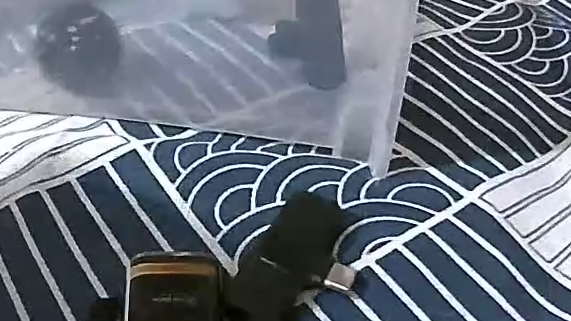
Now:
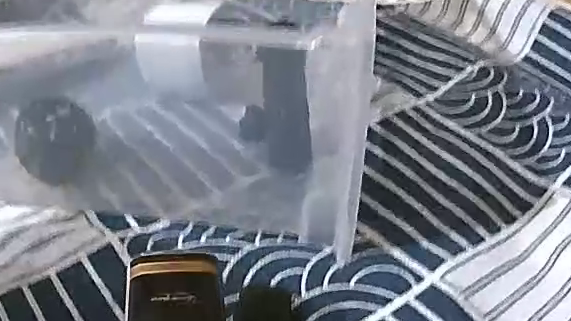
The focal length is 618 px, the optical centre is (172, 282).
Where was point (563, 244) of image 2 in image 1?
out of view
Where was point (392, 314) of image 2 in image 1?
[432, 229]
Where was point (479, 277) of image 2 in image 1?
[517, 200]
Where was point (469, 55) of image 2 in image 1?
out of view
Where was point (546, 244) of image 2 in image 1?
out of view
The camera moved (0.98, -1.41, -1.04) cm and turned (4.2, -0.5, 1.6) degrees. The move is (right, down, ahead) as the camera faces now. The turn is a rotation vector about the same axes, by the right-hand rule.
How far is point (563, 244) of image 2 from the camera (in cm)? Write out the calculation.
Match in image 1: out of view, so can't triangulate
Estimated depth ≈ 17.7 cm
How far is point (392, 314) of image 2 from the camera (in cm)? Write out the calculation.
Match in image 1: (432, 229)
Lens distortion: too large to triangulate
Estimated depth ≈ 17.2 cm
